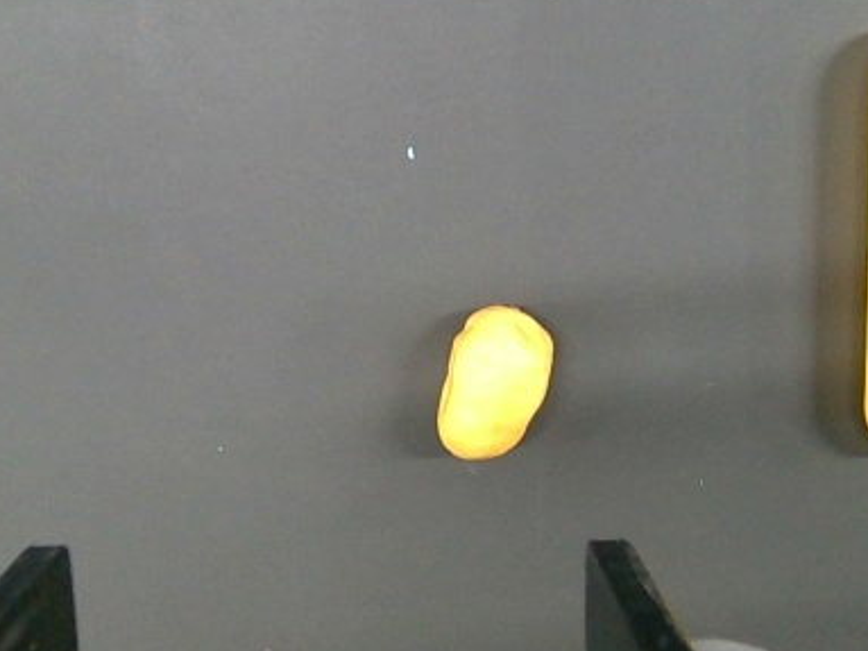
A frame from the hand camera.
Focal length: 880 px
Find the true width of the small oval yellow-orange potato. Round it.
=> 6 centimetres
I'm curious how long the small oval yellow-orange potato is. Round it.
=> 9 centimetres
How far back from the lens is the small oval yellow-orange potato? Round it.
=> 49 centimetres
